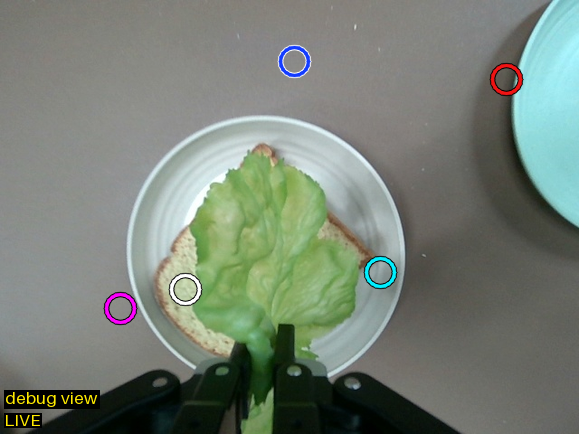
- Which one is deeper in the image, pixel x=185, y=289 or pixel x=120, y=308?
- Pixel x=120, y=308 is deeper.
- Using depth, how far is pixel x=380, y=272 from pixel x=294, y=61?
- ~16.9 cm
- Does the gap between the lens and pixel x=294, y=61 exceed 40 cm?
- no
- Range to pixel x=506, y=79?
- Roughly 25.0 cm.
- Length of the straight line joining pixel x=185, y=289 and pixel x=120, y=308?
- approx 8.0 cm
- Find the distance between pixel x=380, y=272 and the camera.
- Looks like 25.5 cm.
